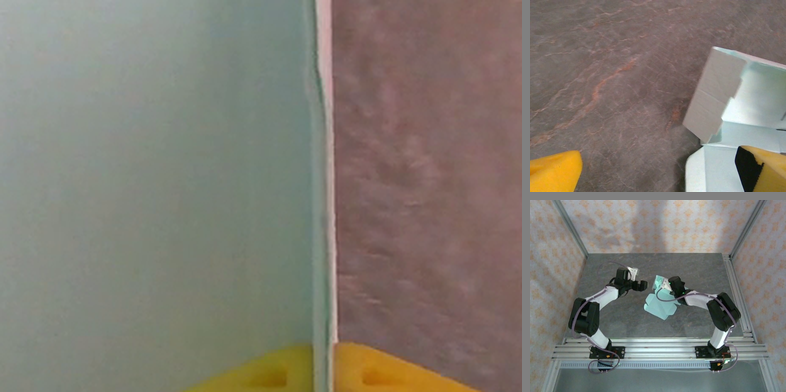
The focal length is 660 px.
In camera coordinates, the surface at (412, 177) has a depth of 0.26 m.
The estimated depth of the surface at (402, 104) from the camera is 0.25 m.
The range offset of the surface at (471, 34) beyond the surface at (366, 233) is 0.05 m.
In the real scene, the surface at (366, 233) and the surface at (7, 308) are separated by 0.15 m, point to point.
Of the surface at (339, 202) and the surface at (73, 243), the one with the larger depth is the surface at (339, 202).
